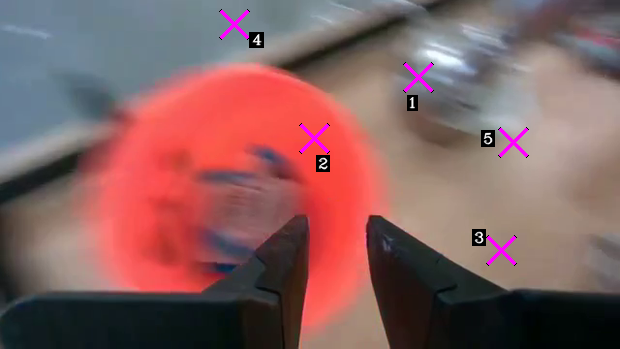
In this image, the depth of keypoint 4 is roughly 0.347m.
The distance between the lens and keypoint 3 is 0.302m.
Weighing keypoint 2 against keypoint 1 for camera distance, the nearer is keypoint 2.
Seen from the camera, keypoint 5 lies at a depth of 0.336m.
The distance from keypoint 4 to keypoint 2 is 0.214m.
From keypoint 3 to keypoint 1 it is 0.185m.
